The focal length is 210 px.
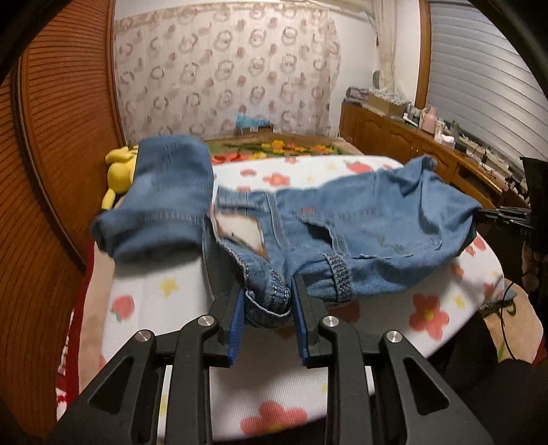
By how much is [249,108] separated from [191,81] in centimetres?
63.5

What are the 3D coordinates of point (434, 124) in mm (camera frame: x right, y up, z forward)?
(1335, 864, 1202)

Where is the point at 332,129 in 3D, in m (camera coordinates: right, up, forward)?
(0.679, 1.129, 2.129)

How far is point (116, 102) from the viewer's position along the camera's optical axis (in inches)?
30.20

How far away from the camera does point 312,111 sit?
76.84 inches

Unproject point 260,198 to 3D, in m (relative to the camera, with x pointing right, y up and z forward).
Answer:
(-0.014, 0.039, 0.261)

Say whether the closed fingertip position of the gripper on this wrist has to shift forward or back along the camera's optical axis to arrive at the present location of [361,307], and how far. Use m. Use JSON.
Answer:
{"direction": "forward", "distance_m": 0.072}

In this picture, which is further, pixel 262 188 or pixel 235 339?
pixel 262 188

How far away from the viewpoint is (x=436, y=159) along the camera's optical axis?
109.7 centimetres

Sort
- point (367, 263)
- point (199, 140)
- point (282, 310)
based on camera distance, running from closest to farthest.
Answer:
point (282, 310), point (367, 263), point (199, 140)

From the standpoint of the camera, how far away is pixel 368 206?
285mm

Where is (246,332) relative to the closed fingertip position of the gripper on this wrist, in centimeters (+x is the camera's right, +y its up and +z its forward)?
(-2.3, -6.0, 5.2)

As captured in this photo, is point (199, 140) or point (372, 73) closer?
point (199, 140)

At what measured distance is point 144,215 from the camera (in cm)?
22.0

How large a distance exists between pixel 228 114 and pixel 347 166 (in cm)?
174.9

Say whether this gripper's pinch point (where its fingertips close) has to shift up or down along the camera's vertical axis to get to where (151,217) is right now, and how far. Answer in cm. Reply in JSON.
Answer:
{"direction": "up", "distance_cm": 5.0}

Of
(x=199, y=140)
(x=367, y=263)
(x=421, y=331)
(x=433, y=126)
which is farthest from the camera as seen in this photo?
(x=433, y=126)

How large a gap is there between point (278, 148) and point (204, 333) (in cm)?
127.6

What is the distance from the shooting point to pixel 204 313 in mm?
195

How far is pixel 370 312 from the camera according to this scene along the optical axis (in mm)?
197

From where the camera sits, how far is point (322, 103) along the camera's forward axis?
75.40 inches

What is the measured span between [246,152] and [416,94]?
5.686 feet

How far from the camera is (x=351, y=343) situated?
0.064 m

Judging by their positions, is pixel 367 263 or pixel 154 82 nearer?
pixel 367 263

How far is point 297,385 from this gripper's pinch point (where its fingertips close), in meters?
0.099

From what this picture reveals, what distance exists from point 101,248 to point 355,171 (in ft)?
1.643

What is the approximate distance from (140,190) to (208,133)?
72.89 inches
